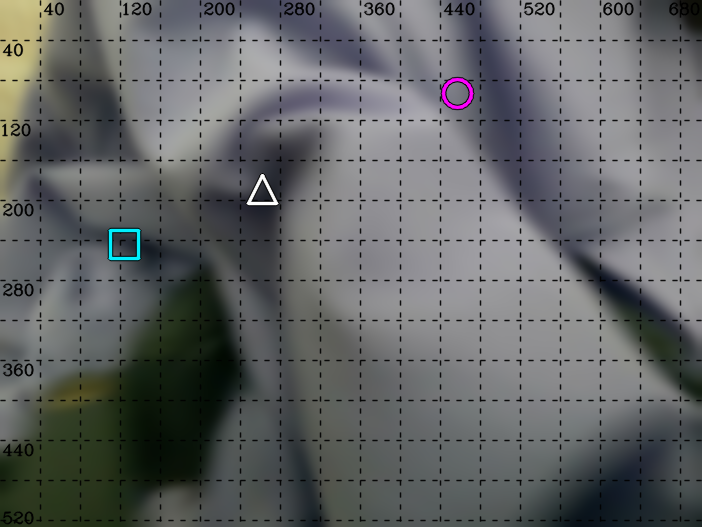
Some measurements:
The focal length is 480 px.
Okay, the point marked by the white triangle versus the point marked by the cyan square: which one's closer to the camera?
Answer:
point marked by the white triangle
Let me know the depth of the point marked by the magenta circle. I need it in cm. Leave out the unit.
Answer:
8.7
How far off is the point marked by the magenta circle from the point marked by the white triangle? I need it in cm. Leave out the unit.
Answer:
4.1
